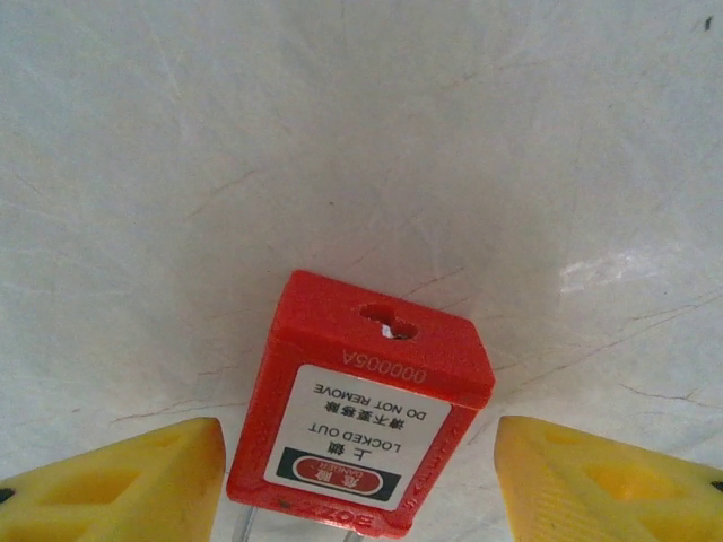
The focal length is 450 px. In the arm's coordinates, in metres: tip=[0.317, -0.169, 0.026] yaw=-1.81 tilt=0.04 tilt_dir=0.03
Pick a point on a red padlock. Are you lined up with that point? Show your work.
Red padlock: at (367, 424)
Going straight down, the gripper lands at: (358, 440)
Gap right in the image: about 0.002 m
Gap up in the image: about 0.014 m
Image right, in the arm's axes = (cos(yaw), sin(yaw)) = (cos(-1.81), sin(-1.81)) = (-0.237, -0.972)
Image up, in the arm's axes = (-sin(yaw), cos(yaw)) = (0.972, -0.237)
Move = gap right * image right + gap up * image up = 0.002 * (-0.237, -0.972) + 0.014 * (0.972, -0.237) = (0.013, -0.005) m
Goal = tip + move = (0.317, -0.169) + (0.013, -0.005) = (0.330, -0.174) m
Length of the move = sqrt(0.013^2 + (-0.005)^2) = 0.014 m
Lined up (within 0.02 m)? 0.014 < 0.02, so yes
